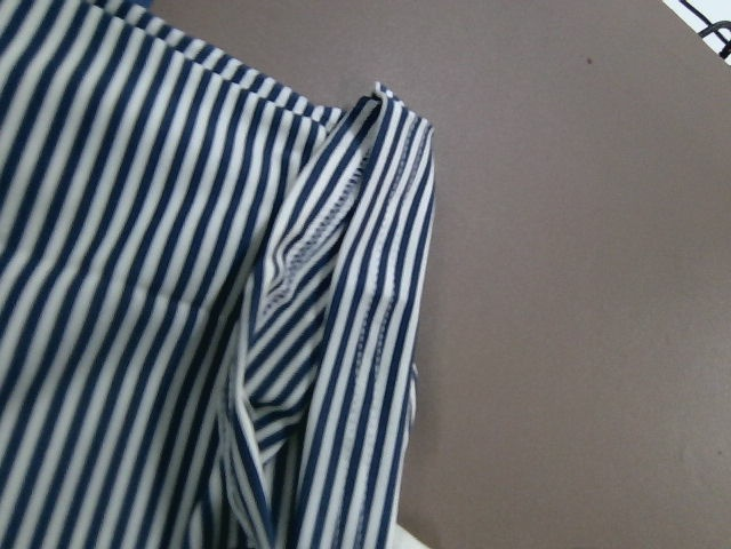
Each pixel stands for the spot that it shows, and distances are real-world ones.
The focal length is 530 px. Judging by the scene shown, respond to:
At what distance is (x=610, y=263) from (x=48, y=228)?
0.758ft

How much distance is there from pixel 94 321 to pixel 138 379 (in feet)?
0.065

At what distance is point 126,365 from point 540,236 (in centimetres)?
17.5

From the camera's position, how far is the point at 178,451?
0.149 meters

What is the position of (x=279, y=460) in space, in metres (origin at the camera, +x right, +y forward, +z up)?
(-0.027, 0.162, -0.057)

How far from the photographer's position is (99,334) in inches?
5.45

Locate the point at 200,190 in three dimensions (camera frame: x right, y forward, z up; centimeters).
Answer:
(-4.8, 15.4, 2.4)

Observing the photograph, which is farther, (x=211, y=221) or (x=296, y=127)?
(x=296, y=127)

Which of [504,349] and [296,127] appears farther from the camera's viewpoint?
[504,349]

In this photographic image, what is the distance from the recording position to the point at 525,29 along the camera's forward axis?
0.253 meters

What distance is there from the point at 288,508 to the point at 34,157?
12.0 centimetres

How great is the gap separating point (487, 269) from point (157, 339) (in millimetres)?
131

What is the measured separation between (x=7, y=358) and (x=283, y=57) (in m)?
0.130

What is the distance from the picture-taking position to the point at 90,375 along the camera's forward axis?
139 millimetres

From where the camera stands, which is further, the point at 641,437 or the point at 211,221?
the point at 641,437

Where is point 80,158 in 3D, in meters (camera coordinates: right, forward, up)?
(-0.076, 0.141, 0.031)

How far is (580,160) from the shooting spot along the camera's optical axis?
0.838 ft

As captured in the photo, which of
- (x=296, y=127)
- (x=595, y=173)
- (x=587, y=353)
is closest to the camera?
(x=296, y=127)

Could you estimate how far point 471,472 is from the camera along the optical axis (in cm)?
19.8

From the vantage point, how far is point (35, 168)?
0.136 meters

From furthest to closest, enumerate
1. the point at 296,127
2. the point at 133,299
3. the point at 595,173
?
the point at 595,173, the point at 296,127, the point at 133,299

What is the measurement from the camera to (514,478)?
0.207 m

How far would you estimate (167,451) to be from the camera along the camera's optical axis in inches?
5.83
